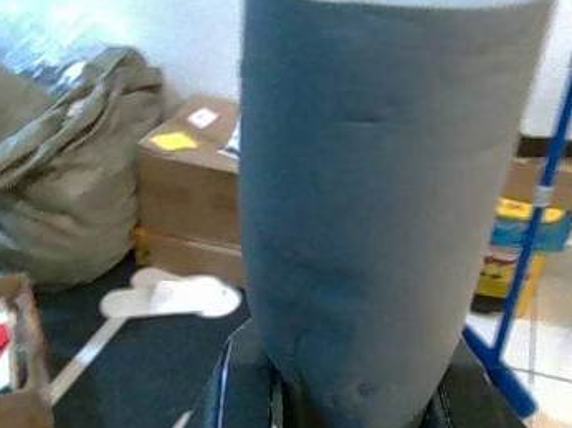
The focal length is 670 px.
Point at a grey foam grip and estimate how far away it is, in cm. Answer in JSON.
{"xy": [386, 88], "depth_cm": 5.5}
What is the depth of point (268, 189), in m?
0.062
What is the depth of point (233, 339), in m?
0.081
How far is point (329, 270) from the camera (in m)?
0.063
